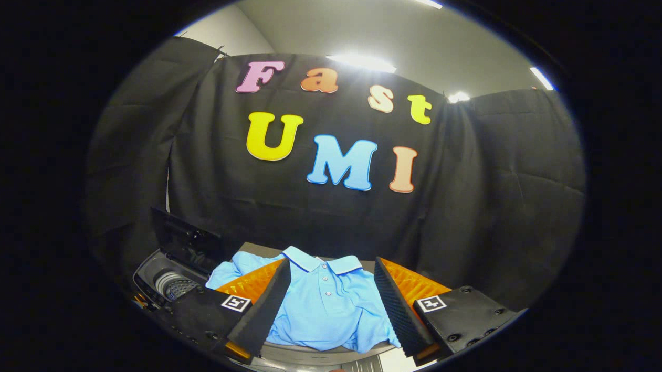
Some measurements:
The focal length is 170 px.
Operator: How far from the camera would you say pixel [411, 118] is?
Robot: around 87.5 centimeters
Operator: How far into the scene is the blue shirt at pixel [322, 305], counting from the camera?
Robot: around 19.0 centimeters
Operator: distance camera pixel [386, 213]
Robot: around 91.6 centimeters
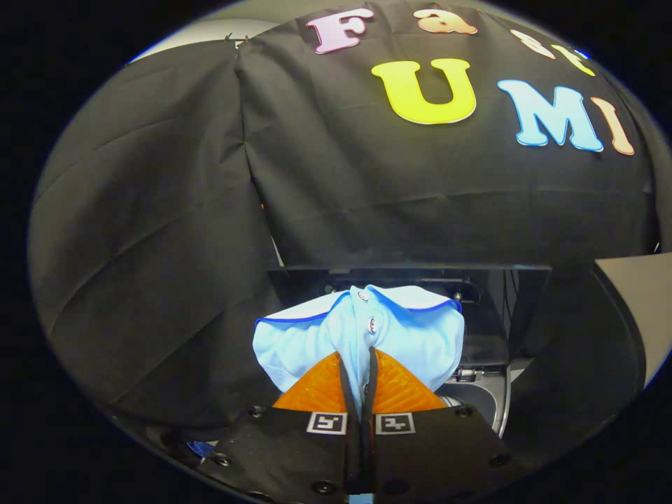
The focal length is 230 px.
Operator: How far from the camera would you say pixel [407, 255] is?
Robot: around 75.9 centimeters
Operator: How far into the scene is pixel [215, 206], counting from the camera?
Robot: around 59.2 centimeters
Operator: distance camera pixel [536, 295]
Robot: around 17.7 centimeters
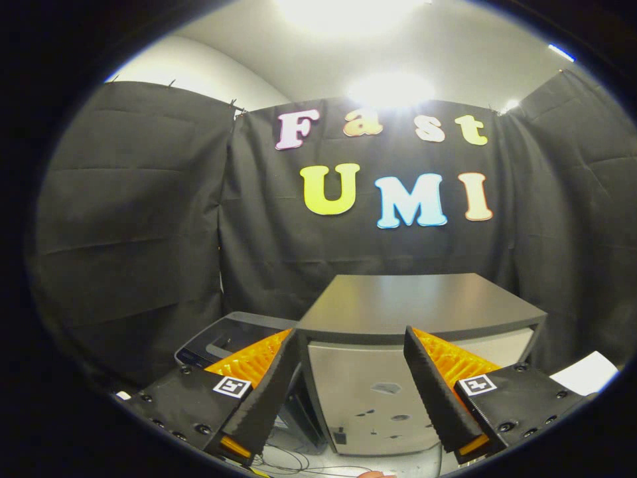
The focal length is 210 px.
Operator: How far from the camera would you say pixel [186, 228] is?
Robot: around 55.1 centimeters
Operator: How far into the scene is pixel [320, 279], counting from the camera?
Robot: around 57.4 centimeters
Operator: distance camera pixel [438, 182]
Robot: around 51.1 centimeters
